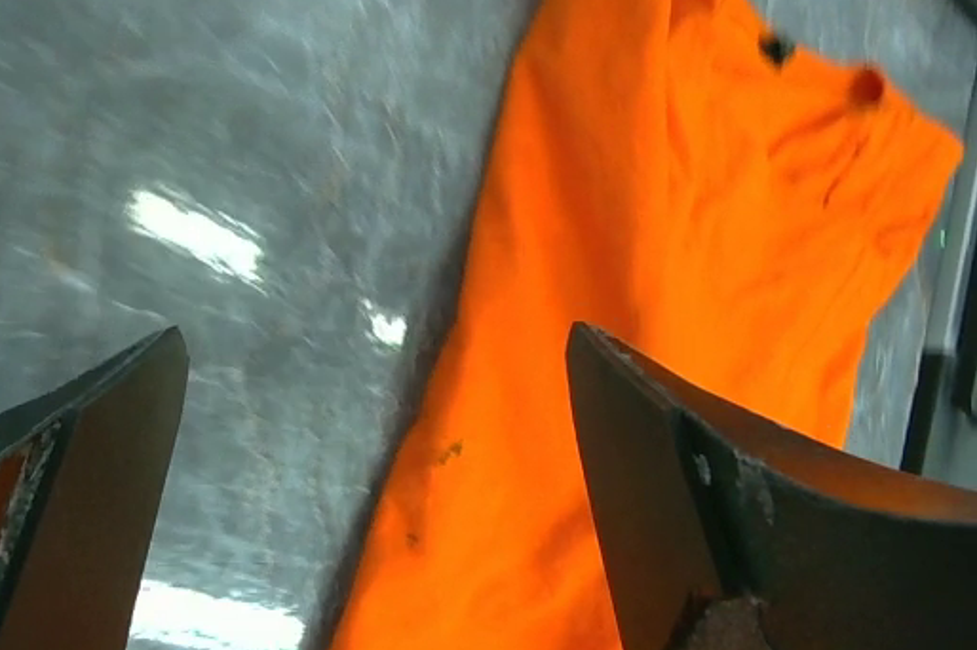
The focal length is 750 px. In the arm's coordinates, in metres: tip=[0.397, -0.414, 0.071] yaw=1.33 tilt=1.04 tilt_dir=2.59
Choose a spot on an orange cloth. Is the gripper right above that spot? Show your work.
Orange cloth: at (719, 206)
Spot straight below the gripper: (282, 332)
Error right in the image ≈ 0.168 m
Error up in the image ≈ 0.043 m
Image right, in the arm's axes = (cos(yaw), sin(yaw)) = (cos(1.33), sin(1.33)) = (0.238, 0.971)
Image up, in the arm's axes = (-sin(yaw), cos(yaw)) = (-0.971, 0.238)
Move = error right × image right + error up × image up = 0.168 × (0.238, 0.971) + 0.043 × (-0.971, 0.238) = (-0.002, 0.173) m
New position = tip + move = (0.397, -0.414) + (-0.002, 0.173) = (0.395, -0.241) m
Length of the move = √((-0.002)² + 0.173²) = 0.173 m
Lined up (within 0.02 m)? 0.173 ≥ 0.02, so no
